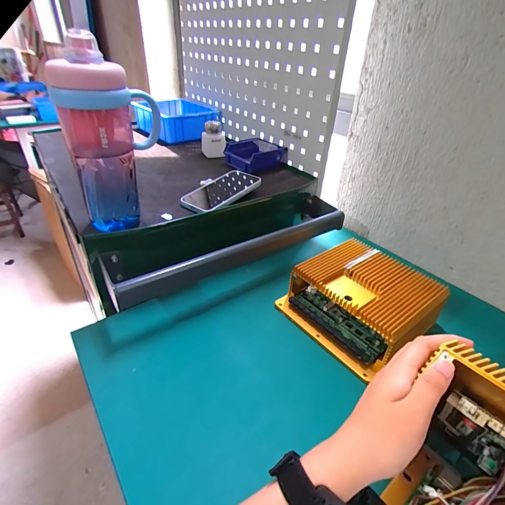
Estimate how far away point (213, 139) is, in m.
0.755
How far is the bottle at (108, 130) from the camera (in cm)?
41.4
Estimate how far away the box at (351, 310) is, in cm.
49.4
